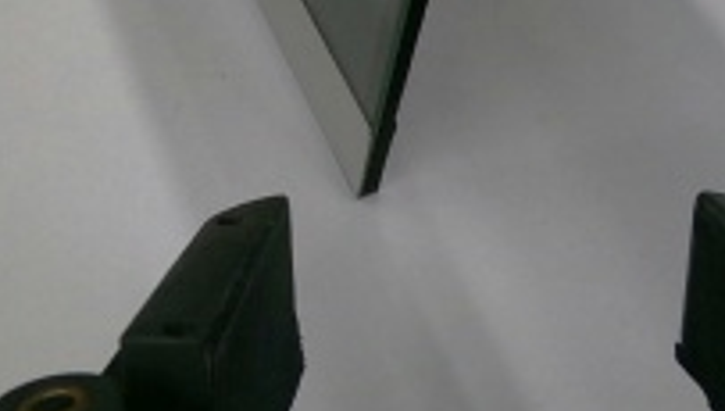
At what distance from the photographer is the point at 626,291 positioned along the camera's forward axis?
0.170 meters

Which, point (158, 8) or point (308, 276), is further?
point (158, 8)

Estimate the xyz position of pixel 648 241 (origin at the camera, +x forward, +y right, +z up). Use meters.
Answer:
(0.173, 0.066, -0.008)

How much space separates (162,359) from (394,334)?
0.343 ft

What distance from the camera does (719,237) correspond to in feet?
0.290

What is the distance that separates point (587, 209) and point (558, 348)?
34 millimetres

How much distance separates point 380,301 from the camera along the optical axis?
0.572ft

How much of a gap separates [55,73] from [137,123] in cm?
2.7

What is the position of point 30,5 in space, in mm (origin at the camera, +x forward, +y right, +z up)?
(212, -87, 53)

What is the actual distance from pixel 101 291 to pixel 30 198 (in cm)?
3.1

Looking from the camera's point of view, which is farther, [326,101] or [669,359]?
[326,101]

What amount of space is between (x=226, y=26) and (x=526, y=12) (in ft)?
0.255

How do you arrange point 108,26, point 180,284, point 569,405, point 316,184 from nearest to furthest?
point 180,284, point 569,405, point 316,184, point 108,26

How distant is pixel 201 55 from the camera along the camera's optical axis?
0.202 m

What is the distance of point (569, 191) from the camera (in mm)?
179

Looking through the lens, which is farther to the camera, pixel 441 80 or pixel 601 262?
pixel 441 80

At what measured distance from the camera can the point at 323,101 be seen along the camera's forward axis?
0.191 metres

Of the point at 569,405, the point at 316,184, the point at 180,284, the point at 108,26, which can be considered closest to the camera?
the point at 180,284

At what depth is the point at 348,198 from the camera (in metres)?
0.184

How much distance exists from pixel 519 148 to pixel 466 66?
0.026m

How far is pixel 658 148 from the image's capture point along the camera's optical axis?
18.1 cm

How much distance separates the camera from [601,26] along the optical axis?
19.4 cm

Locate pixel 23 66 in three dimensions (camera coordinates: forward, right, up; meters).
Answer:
(0.205, -0.086, 0.036)
